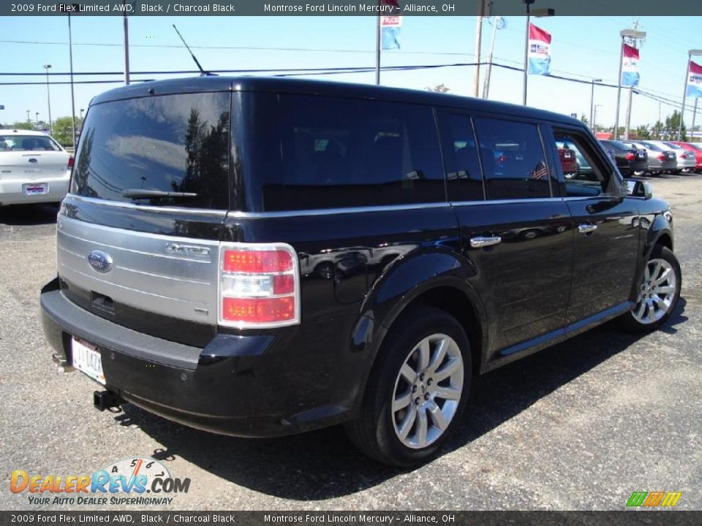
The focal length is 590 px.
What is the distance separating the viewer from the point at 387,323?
2.67 metres

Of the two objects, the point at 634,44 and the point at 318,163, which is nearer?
the point at 318,163

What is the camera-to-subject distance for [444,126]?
3.17 metres

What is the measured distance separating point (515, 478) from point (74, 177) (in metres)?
2.87

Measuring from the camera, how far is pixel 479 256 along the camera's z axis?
319cm

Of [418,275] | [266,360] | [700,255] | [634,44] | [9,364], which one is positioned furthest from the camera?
[634,44]

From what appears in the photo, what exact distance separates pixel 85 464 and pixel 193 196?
60.2 inches

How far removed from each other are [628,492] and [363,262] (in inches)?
67.0

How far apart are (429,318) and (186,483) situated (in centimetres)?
142

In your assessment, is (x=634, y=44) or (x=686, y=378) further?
(x=634, y=44)

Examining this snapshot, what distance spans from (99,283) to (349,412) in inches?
53.7

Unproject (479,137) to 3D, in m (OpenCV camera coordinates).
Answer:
(0.74, -0.72, 3.39)

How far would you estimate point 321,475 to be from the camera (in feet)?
9.60

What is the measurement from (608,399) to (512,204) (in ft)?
4.85

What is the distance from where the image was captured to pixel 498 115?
3576 mm

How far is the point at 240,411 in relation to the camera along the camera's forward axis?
2348 millimetres

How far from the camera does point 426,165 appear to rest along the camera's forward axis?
304 centimetres

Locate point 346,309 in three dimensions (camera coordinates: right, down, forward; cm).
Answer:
(-2, 20, 251)

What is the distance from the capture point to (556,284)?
3805mm

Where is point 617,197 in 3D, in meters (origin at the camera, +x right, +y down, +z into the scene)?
(2.05, -0.50, 4.53)

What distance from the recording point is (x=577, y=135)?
438cm

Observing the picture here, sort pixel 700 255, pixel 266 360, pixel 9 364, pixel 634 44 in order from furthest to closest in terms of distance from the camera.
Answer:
pixel 634 44 → pixel 700 255 → pixel 9 364 → pixel 266 360
